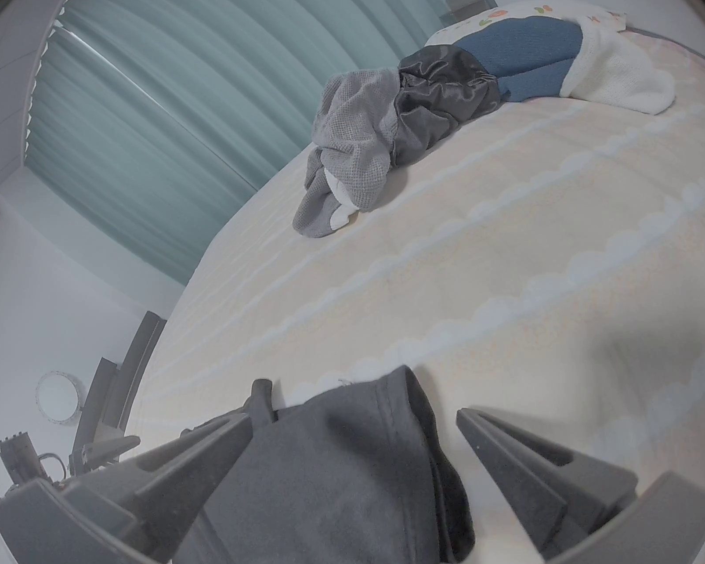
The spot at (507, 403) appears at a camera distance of 0.08 meters.
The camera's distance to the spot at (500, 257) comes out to 0.12 meters.
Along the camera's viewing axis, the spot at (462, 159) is 0.20 meters out.
